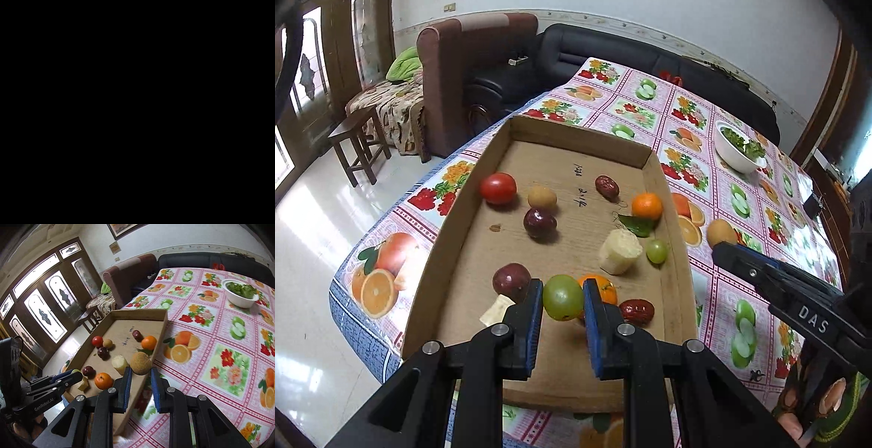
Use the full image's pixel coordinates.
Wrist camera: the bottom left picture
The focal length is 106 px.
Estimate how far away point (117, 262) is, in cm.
200.5
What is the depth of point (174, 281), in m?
0.43
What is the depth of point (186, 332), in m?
0.24
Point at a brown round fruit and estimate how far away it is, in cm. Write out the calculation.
Location: (141, 364)
Edge pixels: (130, 359), (151, 367)
Size in the image = √((151 - 130)² + (367 - 359)²) = 22 px
Real size ≈ 2.4 cm
Depth = focal length · real size / size in the image = 106 · 2.4 / 22 = 11.6 cm
